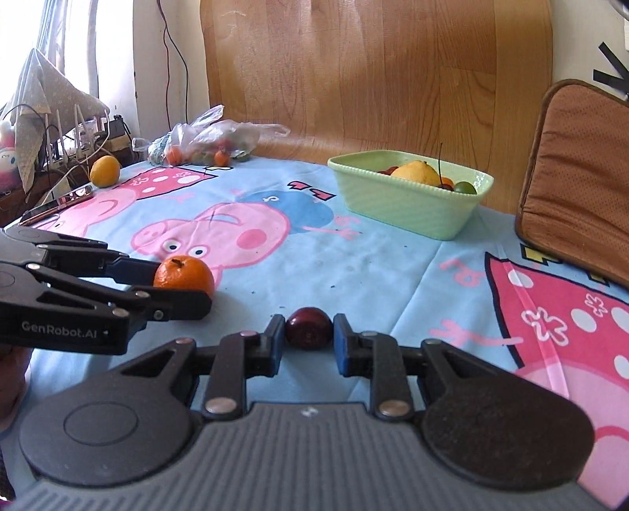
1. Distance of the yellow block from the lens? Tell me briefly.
The camera can't see the yellow block from here.
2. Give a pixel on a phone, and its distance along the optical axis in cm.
(59, 204), 38.4 cm
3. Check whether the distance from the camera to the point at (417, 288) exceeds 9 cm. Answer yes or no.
yes
